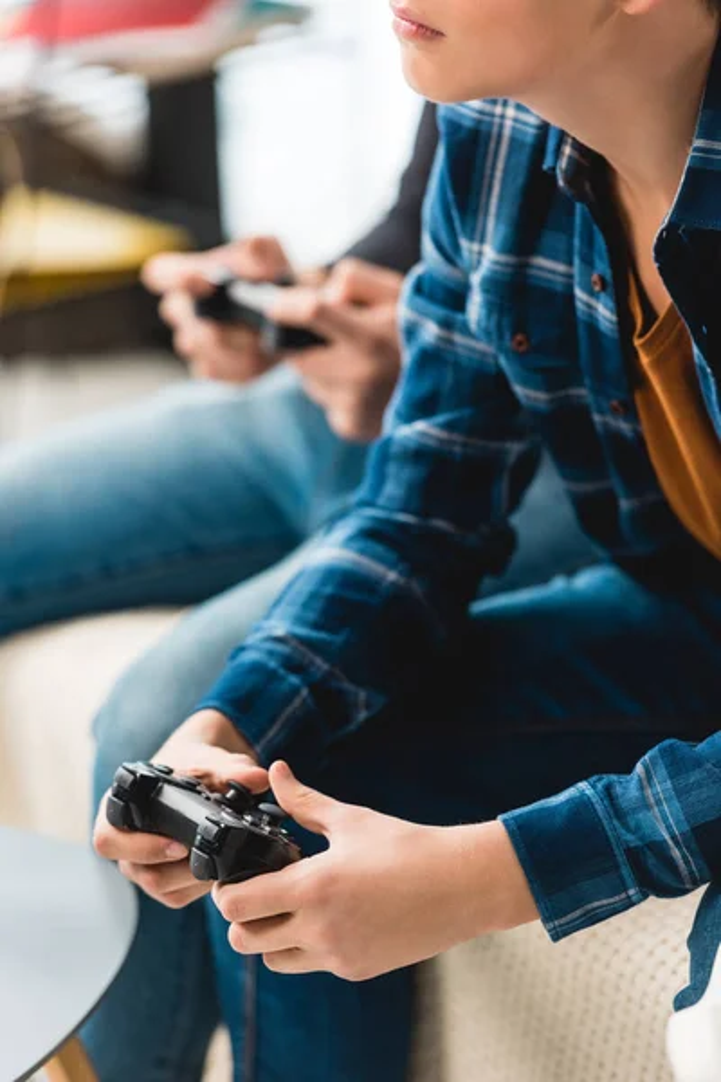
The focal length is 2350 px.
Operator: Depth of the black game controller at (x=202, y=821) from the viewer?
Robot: roughly 1.22 m
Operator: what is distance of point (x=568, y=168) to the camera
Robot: roughly 1.35 m
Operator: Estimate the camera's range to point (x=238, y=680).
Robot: roughly 1.41 m
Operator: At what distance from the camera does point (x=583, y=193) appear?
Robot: roughly 1.35 m
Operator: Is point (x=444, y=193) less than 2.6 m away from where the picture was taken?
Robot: yep
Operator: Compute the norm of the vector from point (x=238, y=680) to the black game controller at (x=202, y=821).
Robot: roughly 0.20 m
